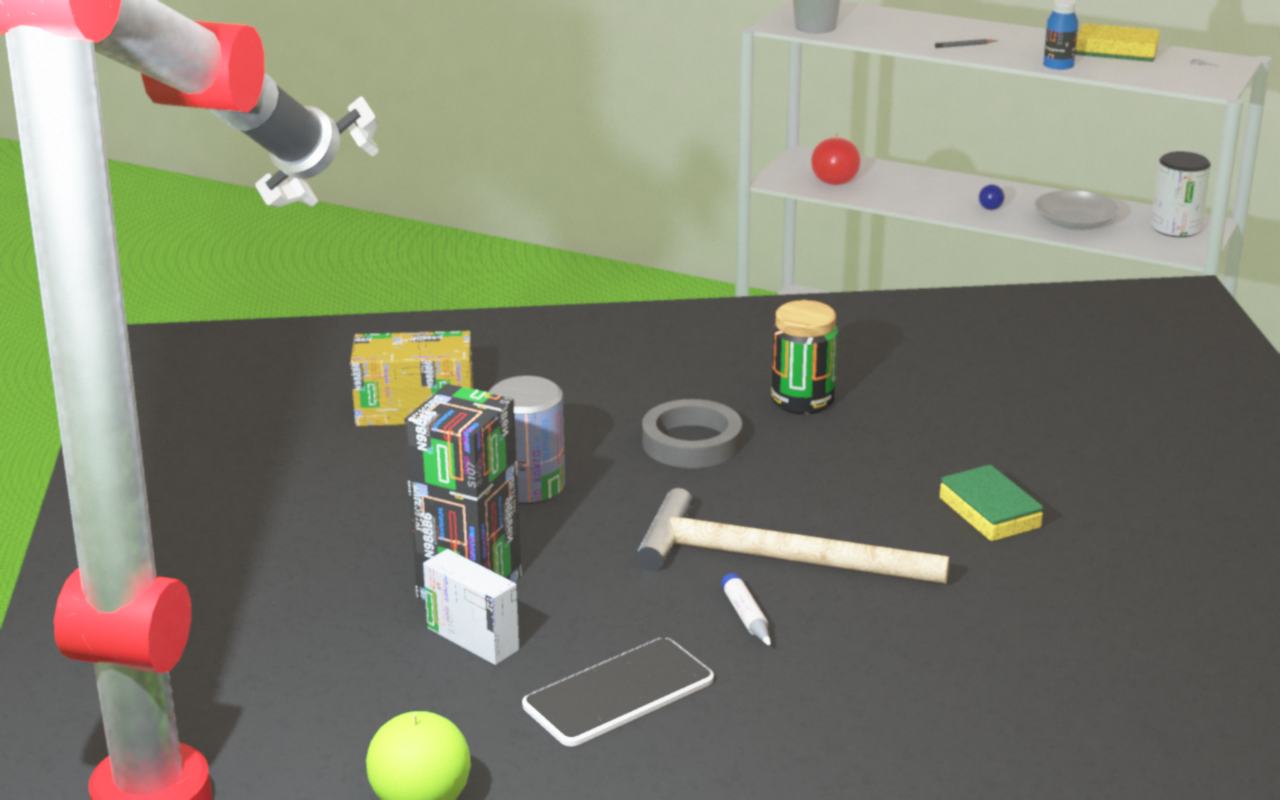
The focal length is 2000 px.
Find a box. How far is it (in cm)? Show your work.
Position in the image: (464, 481)
Edge pixels: (457, 386), (469, 560)
Apparent size = √((469 − 457)² + (560 − 386)²) = 174 px
True size ≈ 15.6 cm
Distance = focal length × true size ÷ apparent size = 2000 × 15.6 ÷ 174 = 179.3 cm
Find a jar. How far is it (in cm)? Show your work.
Position in the image: (804, 357)
Edge pixels: (802, 414), (806, 301)
Apparent size = √((806 − 802)² + (414 − 301)²) = 113 px
True size ≈ 12.1 cm
Distance = focal length × true size ÷ apparent size = 2000 × 12.1 ÷ 113 = 214.2 cm
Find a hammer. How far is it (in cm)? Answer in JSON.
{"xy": [777, 545], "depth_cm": 188.7}
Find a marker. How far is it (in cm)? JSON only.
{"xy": [746, 606], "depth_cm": 180.2}
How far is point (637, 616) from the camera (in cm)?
182.0
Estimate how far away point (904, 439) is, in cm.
210.3
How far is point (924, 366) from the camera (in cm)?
224.9
